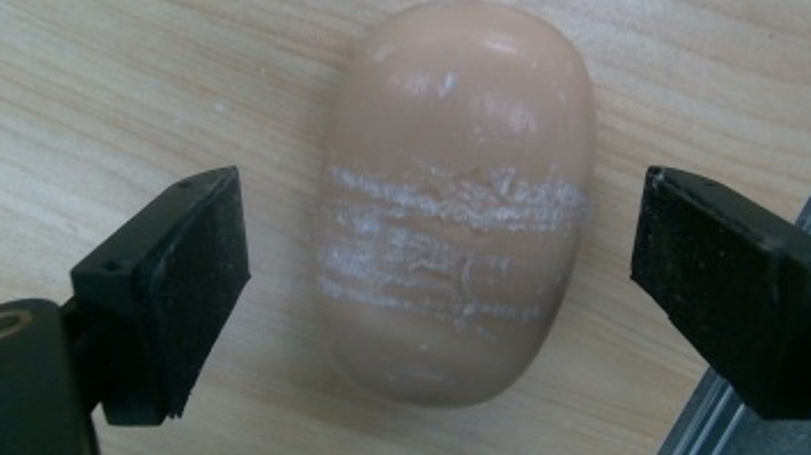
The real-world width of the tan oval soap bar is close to 2.1 inches.
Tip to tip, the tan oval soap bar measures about 3.3 inches.
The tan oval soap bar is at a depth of 3.8 inches.
